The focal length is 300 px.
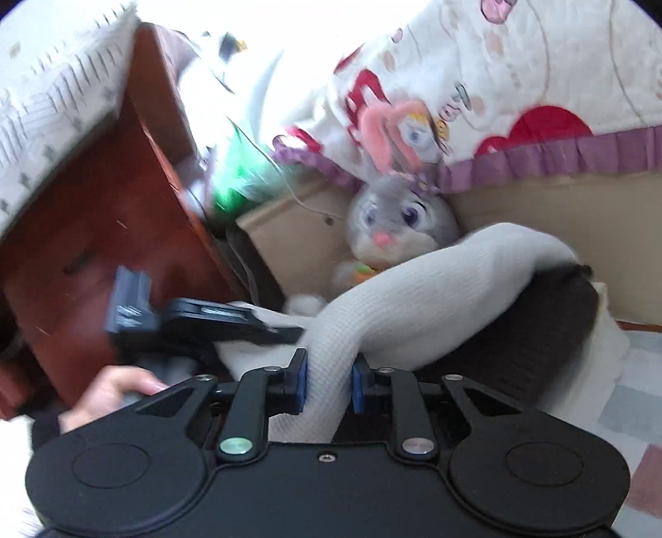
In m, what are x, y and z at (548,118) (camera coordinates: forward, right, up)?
(0.278, 0.287, 0.218)

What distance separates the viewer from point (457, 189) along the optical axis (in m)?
0.478

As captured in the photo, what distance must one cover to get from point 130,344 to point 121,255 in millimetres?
202

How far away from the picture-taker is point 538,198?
0.373 m

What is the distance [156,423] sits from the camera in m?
0.059

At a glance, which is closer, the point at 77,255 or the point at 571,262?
the point at 571,262

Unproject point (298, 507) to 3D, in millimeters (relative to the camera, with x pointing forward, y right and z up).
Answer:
(41, -5, -36)

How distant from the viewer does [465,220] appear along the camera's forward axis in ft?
1.790

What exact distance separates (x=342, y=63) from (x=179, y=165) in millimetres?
650

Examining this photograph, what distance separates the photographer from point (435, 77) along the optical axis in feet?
1.387

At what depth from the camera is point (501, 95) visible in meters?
0.322

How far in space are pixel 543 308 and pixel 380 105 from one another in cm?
51.3

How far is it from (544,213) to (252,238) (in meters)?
0.577

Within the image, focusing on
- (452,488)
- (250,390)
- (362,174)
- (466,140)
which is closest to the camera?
(452,488)

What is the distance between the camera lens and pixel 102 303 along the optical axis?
0.343 meters

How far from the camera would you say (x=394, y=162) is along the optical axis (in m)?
0.566

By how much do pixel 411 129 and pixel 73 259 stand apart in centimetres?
58.8

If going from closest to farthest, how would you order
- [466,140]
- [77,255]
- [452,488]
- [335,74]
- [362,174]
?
[452,488]
[77,255]
[466,140]
[362,174]
[335,74]

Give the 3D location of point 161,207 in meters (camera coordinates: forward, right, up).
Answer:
(0.367, -0.224, 0.108)

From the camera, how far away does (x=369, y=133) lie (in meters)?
0.582

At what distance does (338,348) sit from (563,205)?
42.3cm

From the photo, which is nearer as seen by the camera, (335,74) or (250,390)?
(250,390)

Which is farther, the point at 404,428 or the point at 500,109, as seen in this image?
the point at 500,109
